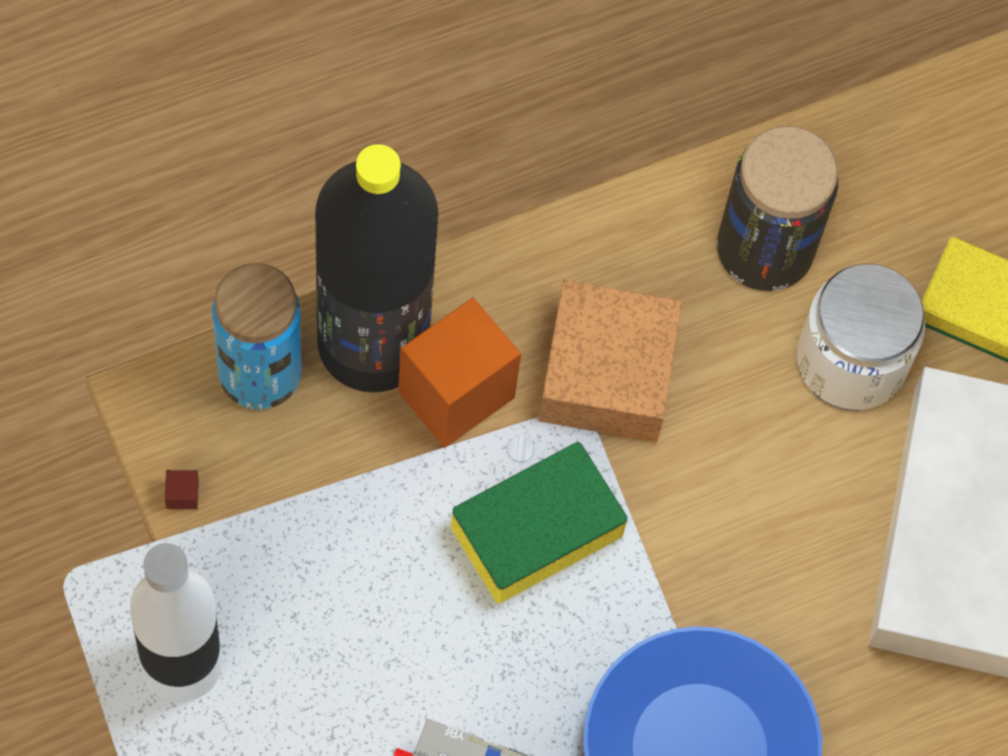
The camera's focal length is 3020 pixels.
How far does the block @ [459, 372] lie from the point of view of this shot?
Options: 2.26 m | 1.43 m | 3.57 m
2.26 m

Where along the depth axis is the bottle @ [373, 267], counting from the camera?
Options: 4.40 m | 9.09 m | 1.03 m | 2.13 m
2.13 m

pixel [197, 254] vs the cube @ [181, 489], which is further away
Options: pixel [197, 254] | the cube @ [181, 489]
pixel [197, 254]

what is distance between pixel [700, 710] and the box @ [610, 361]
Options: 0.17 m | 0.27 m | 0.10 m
0.27 m

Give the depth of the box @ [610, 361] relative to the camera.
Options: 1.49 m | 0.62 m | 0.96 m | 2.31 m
2.31 m

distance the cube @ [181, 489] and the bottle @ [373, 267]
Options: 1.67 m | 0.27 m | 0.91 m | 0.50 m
0.27 m

